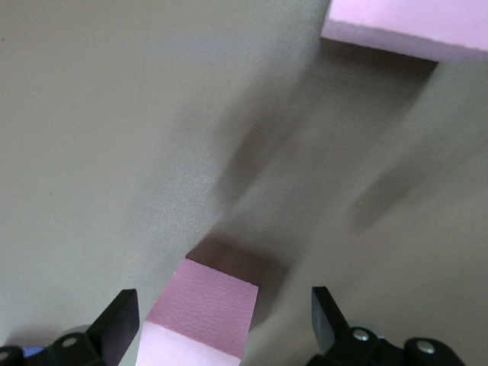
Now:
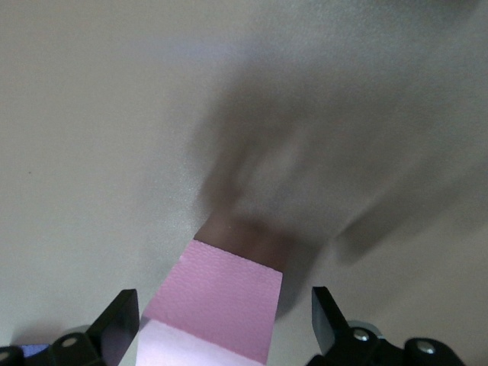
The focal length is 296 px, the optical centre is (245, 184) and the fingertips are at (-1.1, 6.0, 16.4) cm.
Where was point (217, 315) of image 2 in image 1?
[206, 322]
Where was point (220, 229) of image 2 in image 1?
[207, 251]
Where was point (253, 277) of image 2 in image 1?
[234, 290]
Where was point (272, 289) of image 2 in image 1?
[249, 300]
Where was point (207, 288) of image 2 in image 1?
[196, 299]
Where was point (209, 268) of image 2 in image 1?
[198, 282]
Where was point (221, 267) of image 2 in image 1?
[208, 281]
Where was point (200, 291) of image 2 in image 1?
[190, 301]
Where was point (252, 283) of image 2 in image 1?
[233, 295]
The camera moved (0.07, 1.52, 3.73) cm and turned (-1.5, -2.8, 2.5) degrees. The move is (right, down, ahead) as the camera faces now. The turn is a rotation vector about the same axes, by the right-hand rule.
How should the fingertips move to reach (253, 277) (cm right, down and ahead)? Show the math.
In image 1: (234, 290)
Lens distortion: small
With the camera's turn undone = (234, 290) rotated by (1.5, 2.8, -2.5) degrees = (253, 281)
Shift in y = 281 − 277 = 4 px, too small to triangulate
Estimated depth ≈ 16.6 cm
Right of the camera = (x − centre x) × depth ÷ focal length = (253 − 245) × 16.6 ÷ 296 = 0.4 cm
Down from the camera = (y − centre y) × depth ÷ focal length = (277 − 184) × 16.6 ÷ 296 = 5.2 cm
From the fingertips = (right, down, depth) − fingertips = (0.4, 5.2, 16.6) − (-1.1, 6.0, 16.4) = (1.5, -0.8, 0.2) cm
Would closing now pinch that exact spot? yes
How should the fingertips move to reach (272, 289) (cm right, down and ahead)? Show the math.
In image 1: (249, 300)
Lens distortion: small
With the camera's turn undone = (249, 300) rotated by (1.5, 2.8, -2.5) degrees = (268, 291)
Shift in x = 268 − 272 = -4 px, too small to triangulate
Estimated depth ≈ 16.2 cm
Right of the camera = (x − centre x) × depth ÷ focal length = (272 − 245) × 16.2 ÷ 296 = 1.5 cm
Down from the camera = (y − centre y) × depth ÷ focal length = (289 − 184) × 16.2 ÷ 296 = 5.7 cm
From the fingertips = (right, down, depth) − fingertips = (1.5, 5.7, 16.2) − (-1.1, 6.0, 16.4) = (2.6, -0.3, -0.2) cm
Would closing now pinch that exact spot? maybe
